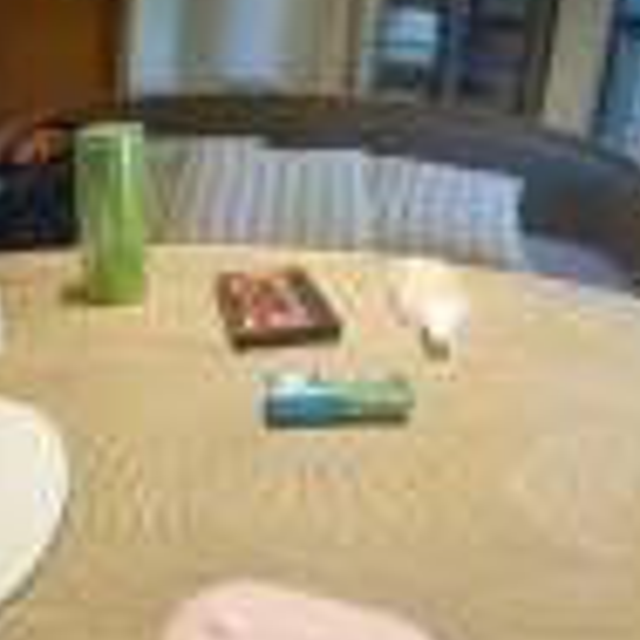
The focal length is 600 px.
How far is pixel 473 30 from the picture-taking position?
103.50 inches

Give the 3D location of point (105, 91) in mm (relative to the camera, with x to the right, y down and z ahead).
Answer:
(-1098, -1258, 2801)

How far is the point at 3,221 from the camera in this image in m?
1.228

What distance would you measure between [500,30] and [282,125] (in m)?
1.767

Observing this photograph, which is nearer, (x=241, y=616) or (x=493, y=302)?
(x=241, y=616)

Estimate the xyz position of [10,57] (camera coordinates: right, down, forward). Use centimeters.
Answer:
(-165.5, -156.7, 266.4)

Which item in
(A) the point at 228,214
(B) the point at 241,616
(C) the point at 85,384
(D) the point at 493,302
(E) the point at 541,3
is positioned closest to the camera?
(B) the point at 241,616

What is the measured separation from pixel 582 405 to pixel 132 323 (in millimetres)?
337

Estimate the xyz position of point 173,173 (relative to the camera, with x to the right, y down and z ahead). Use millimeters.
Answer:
(-339, -359, 1350)

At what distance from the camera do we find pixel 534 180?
1.424 metres

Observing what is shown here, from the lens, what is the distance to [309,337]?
16.66 inches

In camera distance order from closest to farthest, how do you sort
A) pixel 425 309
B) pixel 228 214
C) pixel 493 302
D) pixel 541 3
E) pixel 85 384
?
pixel 85 384 → pixel 425 309 → pixel 493 302 → pixel 228 214 → pixel 541 3

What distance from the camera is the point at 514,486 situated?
296mm

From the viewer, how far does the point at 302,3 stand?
2584mm

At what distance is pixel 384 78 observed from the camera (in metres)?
2.420

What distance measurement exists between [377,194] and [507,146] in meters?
0.406

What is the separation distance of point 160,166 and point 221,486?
1260 mm

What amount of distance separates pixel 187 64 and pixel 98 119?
1.339 m

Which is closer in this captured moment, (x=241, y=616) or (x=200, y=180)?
(x=241, y=616)

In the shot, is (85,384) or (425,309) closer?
(85,384)

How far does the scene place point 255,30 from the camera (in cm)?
262.5

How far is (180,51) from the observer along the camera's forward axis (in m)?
2.706

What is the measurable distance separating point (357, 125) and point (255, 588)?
1418 mm
